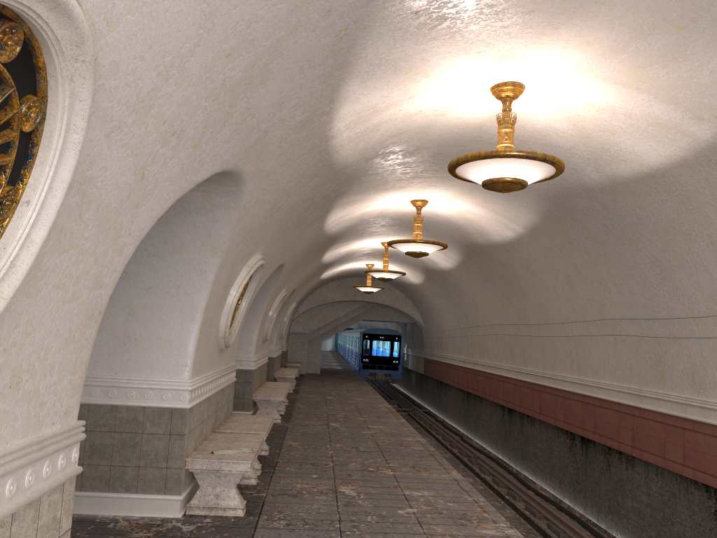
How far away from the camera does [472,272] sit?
14.3 m

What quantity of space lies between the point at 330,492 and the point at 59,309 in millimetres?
4890

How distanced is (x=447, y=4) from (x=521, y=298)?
917 cm

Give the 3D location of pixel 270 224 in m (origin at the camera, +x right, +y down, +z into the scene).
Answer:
(-0.97, -0.49, 6.88)

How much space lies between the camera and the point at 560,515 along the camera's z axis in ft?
30.7

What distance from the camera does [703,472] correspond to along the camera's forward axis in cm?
700

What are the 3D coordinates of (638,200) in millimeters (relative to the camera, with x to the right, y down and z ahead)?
(3068, -749, 6811)

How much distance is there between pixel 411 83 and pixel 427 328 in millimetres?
19445

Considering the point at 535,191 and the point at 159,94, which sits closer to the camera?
the point at 159,94

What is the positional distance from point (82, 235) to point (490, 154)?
3406mm

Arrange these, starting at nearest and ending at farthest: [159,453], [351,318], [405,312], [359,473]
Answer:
[159,453] < [359,473] < [405,312] < [351,318]

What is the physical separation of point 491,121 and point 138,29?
190 inches

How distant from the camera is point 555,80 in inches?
210

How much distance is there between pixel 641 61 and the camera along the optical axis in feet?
15.5

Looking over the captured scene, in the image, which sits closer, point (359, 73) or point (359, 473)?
point (359, 73)

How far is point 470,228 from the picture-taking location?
37.6 ft

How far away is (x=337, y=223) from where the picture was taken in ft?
35.1

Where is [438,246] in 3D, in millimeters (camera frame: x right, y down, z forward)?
(1296, -368, 10035)

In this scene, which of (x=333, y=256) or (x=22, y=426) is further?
(x=333, y=256)

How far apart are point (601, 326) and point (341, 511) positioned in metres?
5.29

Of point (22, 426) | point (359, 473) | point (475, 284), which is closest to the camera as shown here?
point (22, 426)

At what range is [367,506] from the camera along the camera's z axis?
6.33 metres

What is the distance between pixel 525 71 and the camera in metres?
5.21
